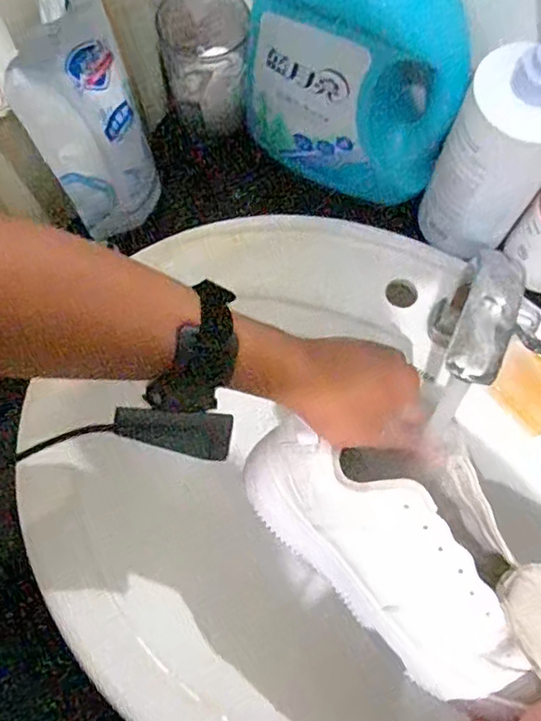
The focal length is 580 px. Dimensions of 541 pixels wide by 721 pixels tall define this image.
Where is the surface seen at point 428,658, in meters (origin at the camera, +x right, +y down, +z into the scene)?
(0.100, 0.188, 0.355)

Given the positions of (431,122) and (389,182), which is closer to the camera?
(431,122)

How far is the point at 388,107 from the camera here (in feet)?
1.477

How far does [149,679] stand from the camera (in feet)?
1.397

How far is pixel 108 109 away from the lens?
439 mm

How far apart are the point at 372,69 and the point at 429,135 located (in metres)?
0.077

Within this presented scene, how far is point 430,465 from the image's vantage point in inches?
15.71

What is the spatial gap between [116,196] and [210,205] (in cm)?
11.0

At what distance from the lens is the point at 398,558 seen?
352mm

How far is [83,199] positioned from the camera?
1.578 feet

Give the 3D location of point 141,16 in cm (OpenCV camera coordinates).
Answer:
(-10.7, -28.8, 50.9)

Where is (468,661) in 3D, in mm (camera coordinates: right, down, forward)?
(122, 186, 345)

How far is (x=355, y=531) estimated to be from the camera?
0.363m

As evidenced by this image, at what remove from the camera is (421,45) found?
1.324 ft

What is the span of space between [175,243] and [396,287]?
0.198 m

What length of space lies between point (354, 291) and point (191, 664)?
1.091 ft

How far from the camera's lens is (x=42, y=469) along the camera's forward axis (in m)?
0.464

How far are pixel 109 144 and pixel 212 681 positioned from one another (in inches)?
16.31

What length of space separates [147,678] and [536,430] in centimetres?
35.8

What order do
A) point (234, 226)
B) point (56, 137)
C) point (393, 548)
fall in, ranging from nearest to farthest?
point (393, 548) < point (56, 137) < point (234, 226)

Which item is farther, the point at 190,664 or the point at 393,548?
the point at 190,664

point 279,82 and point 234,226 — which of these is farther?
point 234,226

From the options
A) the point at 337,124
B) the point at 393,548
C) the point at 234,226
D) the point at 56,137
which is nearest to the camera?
the point at 393,548
